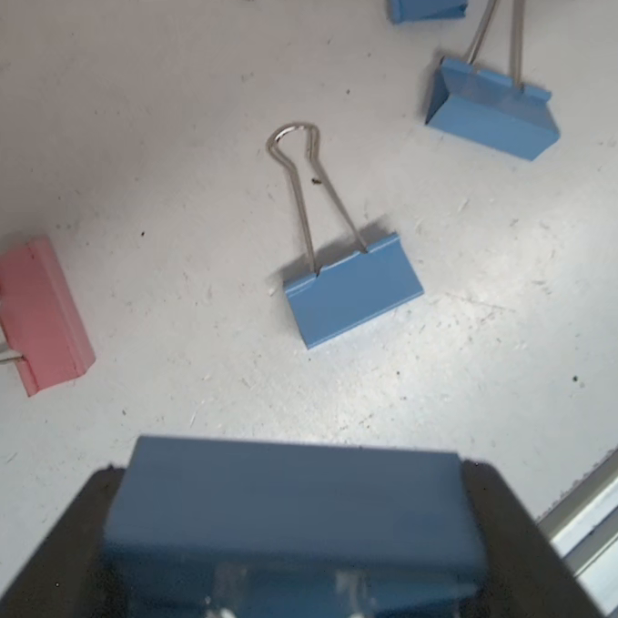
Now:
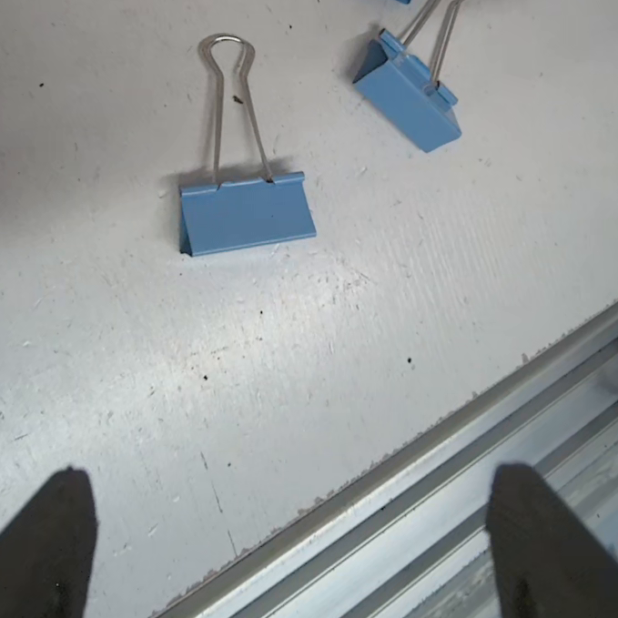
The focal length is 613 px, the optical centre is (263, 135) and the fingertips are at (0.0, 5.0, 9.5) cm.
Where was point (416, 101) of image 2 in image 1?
[499, 117]
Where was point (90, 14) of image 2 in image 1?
[163, 157]
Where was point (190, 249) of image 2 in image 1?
[308, 340]
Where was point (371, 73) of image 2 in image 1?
[442, 106]
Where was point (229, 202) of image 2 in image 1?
[331, 284]
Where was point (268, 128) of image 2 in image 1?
[353, 198]
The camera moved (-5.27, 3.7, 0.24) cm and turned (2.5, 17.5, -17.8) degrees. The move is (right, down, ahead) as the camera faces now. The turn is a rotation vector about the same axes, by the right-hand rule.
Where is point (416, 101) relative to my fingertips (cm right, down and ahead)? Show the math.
Match in image 1: (499, 117)
Lens distortion: small
With the camera's turn undone = (499, 117) rotated by (-2.5, -17.5, 17.8) degrees = (295, 184)
Disparity in x = 295 − 416 = -121 px
Pixels from centre = 295 − 263 = 32 px
Depth = (focal length × move right − pixels from centre × move ahead) / disparity = (613 × (-5.27) − 32 × 0.24) / (-121) = (-3230.51 − 7.68) / (-121) = -3238.19 / (-121) = 26.8 cm
Right of the camera = (x − centre x) × depth / focal length = (416 − 263) × 26.8 / 613 = 6.7 cm
Down from the camera = (y − centre y) × depth / focal length = (101 − 135) × 26.8 / 613 = -1.5 cm
From the fingertips = (right, down, depth) − fingertips = (6.7, -1.5, 26.8) − (0.0, 5.0, 9.5) = (6.7, -6.5, 17.3) cm
Would the fingertips close on that exact spot? no
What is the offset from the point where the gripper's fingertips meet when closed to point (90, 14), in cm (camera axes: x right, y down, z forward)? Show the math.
Match in image 1: (163, 157)
Lens distortion: small
With the camera's turn undone = (163, 157) rotated by (-2.5, -17.5, 17.8) degrees = (-50, 121)
Disparity in x = -50 − 90 = -140 px
Pixels from centre = -50 − 263 = -313 px
Depth = (focal length × move right − pixels from centre × move ahead) / disparity = (613 × (-5.27) − (-313) × 0.24) / (-140) = (-3230.51 − (-75.12)) / (-140) = -3155.39 / (-140) = 22.5 cm
Right of the camera ≈ -6.4 cm
Down from the camera ≈ -4.2 cm
From the fingertips = (right, down, depth) − fingertips = (-6.4, -4.2, 22.5) − (0.0, 5.0, 9.5) = (-6.4, -9.2, 13.0) cm
Would the fingertips close on that exact spot? no
